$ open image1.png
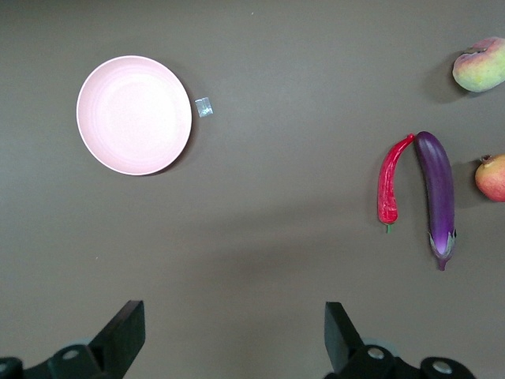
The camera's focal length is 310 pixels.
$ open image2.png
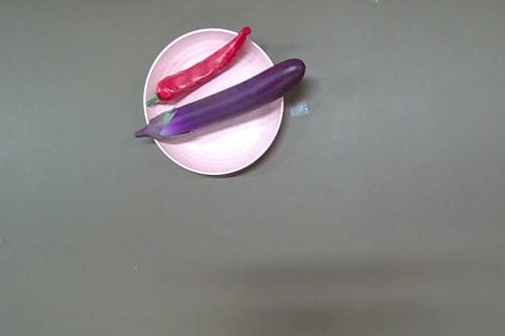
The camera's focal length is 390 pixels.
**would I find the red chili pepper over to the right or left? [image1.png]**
right

